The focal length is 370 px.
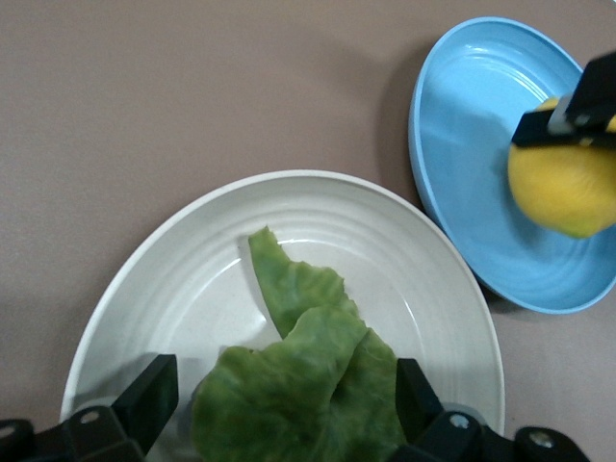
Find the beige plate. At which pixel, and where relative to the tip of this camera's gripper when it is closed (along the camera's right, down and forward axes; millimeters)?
[182, 279], offset (-44, -44, -8)

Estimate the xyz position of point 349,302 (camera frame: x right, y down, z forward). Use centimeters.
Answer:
(1.8, 3.2, 17.6)

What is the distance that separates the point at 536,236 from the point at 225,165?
0.21 meters

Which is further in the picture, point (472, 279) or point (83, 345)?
point (472, 279)

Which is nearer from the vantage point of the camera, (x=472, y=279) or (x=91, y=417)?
(x=91, y=417)

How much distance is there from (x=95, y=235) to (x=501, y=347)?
0.23 metres

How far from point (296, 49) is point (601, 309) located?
0.926 ft

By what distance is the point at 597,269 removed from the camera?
0.25 m

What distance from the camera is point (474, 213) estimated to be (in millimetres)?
238

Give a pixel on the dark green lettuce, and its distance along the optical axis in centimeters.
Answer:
(298, 385), 15.4 centimeters

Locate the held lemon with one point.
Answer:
[563, 192]

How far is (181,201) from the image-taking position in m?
0.17

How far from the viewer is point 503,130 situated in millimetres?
263

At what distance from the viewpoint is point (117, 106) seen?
16.9 centimetres

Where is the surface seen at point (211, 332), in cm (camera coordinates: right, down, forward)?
(-4.3, 4.2, 16.2)

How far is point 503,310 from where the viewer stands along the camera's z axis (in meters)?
0.24

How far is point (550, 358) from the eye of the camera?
0.803 ft

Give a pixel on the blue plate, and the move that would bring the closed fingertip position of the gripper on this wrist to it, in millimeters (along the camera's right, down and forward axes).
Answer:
(462,144), offset (110, -122, 80)

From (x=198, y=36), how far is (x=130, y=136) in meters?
0.07

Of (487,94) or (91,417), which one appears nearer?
(91,417)

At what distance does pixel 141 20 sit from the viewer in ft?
0.59
